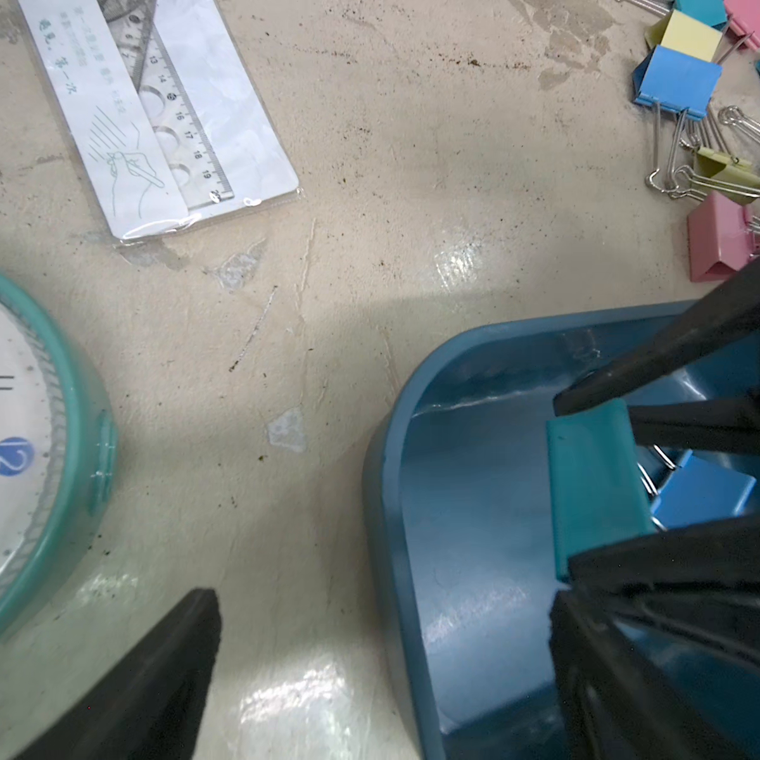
Determine the axial distance between the fingertips and the teal binder clip at 591,486.
~3.5 cm
How far left or right of the fingertips is the teal binder clip at 591,486?
5.7 cm to the right
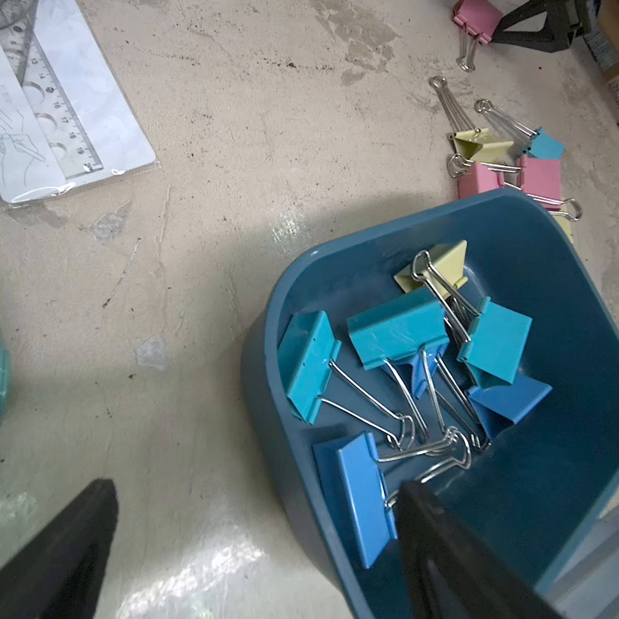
Determine the axial distance between the fingertips and the packaged ruler at 32,97.
~13.9 cm
How far left or right of the fingertips is the packaged ruler at 32,97?
11.9 cm to the left
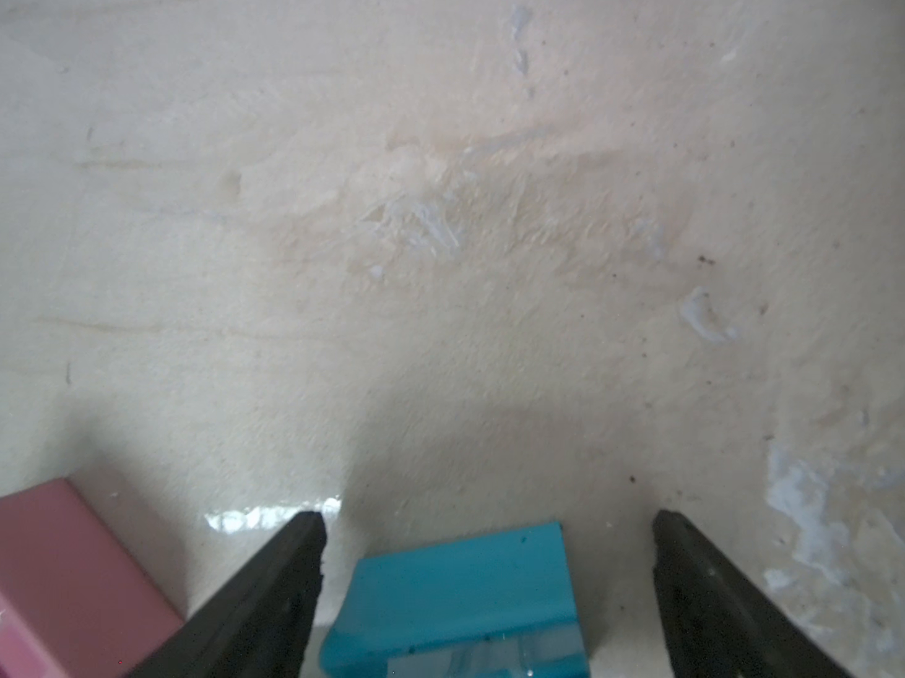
How far left or right of the fingertips is the pink clip at 41,572?
10.2 cm to the left
